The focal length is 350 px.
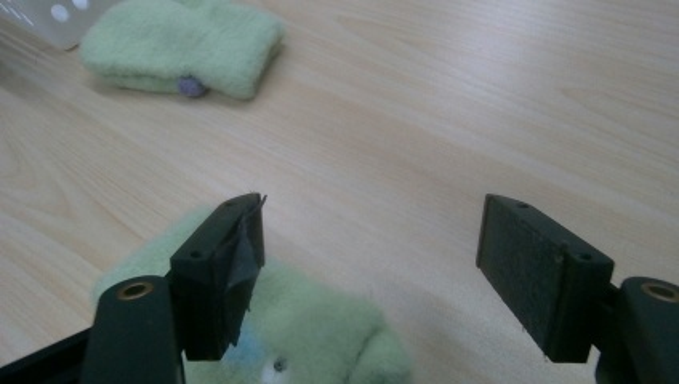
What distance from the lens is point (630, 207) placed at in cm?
15.1

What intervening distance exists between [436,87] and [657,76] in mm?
122

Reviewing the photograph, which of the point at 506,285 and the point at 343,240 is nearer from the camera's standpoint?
the point at 506,285

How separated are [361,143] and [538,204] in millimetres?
87

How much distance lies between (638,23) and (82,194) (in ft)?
1.11

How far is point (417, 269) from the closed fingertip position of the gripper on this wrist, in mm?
46

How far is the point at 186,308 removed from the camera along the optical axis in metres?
0.07

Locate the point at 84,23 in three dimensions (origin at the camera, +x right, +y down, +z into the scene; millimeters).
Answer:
(-170, -113, 230)

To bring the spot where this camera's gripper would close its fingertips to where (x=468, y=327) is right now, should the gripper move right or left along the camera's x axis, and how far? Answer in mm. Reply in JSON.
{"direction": "right", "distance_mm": 39}

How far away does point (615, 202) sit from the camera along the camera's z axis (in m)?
0.15

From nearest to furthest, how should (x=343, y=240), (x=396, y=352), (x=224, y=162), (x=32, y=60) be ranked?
(x=396, y=352)
(x=343, y=240)
(x=224, y=162)
(x=32, y=60)

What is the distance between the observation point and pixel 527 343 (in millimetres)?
124

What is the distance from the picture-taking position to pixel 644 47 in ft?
0.68

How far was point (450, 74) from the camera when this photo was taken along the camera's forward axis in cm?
20.4

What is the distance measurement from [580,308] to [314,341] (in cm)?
9.1

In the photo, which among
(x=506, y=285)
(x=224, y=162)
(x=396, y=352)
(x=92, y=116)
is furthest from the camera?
(x=92, y=116)

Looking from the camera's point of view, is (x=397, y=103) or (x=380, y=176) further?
(x=397, y=103)

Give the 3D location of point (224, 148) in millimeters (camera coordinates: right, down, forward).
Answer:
(-60, -23, 184)

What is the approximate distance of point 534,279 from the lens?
0.246 ft

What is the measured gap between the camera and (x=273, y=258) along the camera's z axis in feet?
0.49

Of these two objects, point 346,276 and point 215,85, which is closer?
point 346,276

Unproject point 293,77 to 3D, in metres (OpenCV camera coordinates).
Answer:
(-0.027, -0.069, 0.211)

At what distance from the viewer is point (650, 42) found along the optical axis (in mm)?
208

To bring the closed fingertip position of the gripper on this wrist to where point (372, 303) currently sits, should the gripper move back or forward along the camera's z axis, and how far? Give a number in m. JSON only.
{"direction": "forward", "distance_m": 0.024}

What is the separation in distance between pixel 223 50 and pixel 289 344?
164 millimetres

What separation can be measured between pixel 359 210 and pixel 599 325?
0.337 ft

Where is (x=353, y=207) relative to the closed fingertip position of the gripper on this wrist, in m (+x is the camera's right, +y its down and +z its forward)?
(-0.002, 0.000, 0.048)
